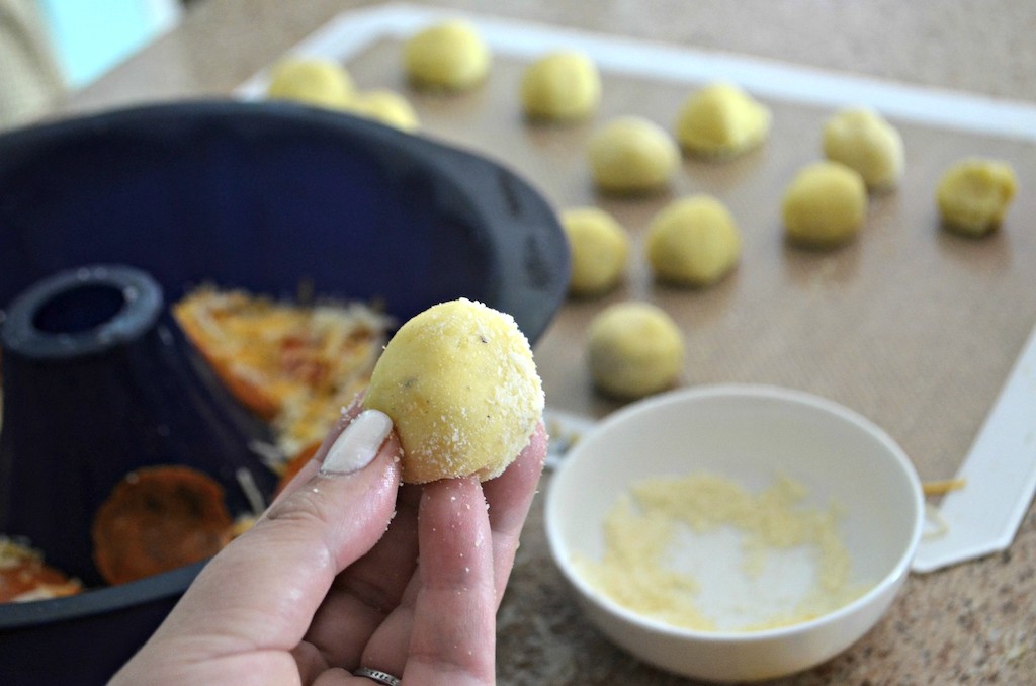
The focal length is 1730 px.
Input: Let's figure out how wide the raw dough ball at pixel (457, 392) is. (in centimetres) Just the number.
Output: 3.8
Input: Please report the distance between the lens and the raw dough ball at pixel (457, 392). (in centimetres) Just the number.
Output: 37.1
